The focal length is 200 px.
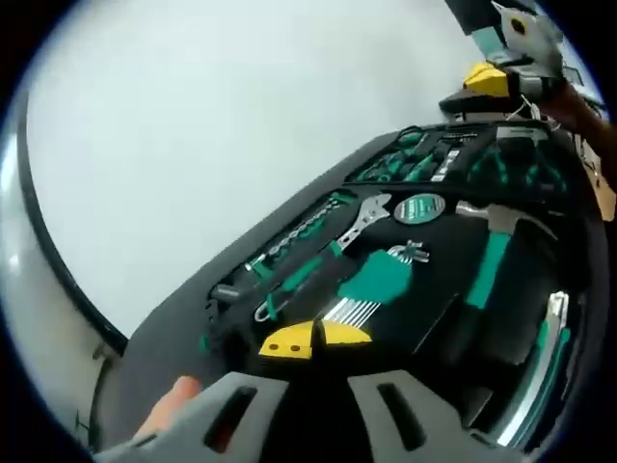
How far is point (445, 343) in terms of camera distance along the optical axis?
0.078 metres

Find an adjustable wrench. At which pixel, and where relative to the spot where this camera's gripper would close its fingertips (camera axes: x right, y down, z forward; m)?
(372,214), offset (0.069, -0.069, 0.094)

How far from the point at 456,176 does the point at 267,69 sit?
1.970 ft

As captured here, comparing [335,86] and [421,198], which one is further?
[335,86]

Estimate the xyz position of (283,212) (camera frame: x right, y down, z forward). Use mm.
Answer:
(-67, -44, 477)

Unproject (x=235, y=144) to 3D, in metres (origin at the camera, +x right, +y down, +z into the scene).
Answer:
(-0.211, -0.239, 0.498)

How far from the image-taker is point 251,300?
7.85 inches

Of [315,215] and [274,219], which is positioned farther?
[274,219]

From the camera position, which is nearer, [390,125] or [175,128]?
[175,128]

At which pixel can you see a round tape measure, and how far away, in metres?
(418, 207), 0.182 metres

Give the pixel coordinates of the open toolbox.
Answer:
(192, 323)

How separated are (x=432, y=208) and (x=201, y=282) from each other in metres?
0.465

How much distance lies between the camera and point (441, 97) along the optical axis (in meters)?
0.917

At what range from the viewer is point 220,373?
0.431 ft

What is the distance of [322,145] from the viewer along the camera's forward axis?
24.43 inches

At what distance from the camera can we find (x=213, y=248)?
524mm

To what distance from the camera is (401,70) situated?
2.367ft

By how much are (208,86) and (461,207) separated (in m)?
0.634

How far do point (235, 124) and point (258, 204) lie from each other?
0.240 metres

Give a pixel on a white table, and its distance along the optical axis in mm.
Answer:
(211, 124), 451 mm

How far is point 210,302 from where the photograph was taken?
23.8 centimetres

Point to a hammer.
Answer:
[492,256]
